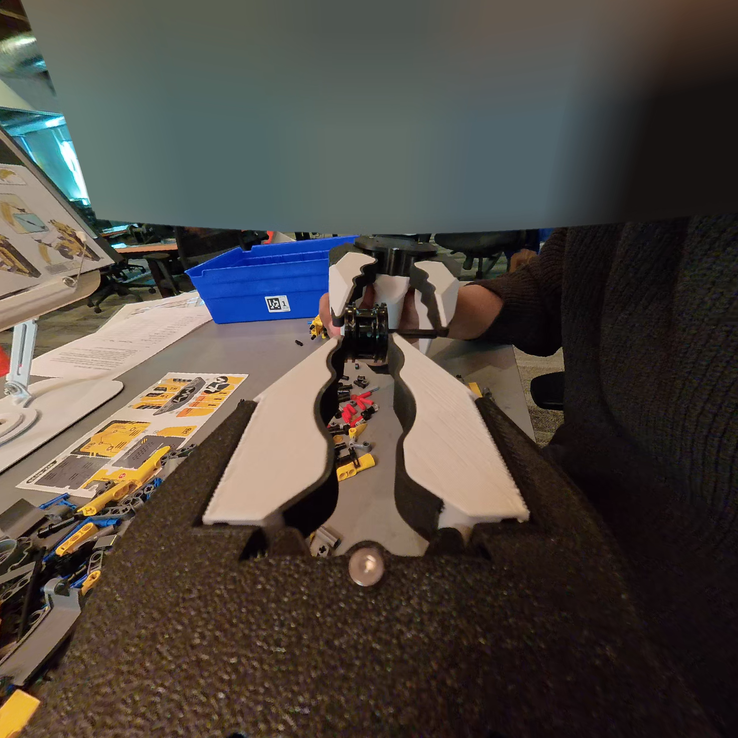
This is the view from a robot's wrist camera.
**Question:** If I'm looking through this camera, how far away is the surface at (255, 461)? No need to be exact. Reply in plain English.
**Answer:** Depth: 0.07 m.

**Question:** closest to cam between the surface at (716, 699) and the grey table at (247, 351)? Reply in plain English.
**Answer:** Looks like the surface at (716, 699).

**Question:** depth of the stand at (48, 297)
No need to be exact. Reply in plain English.
**Answer:** That's 0.33 m.

**Question:** Which of the black axle at (419, 332) or the surface at (4, 248) is the shorter distance from the camera? Reply in plain English.
**Answer:** Going with the black axle at (419, 332).

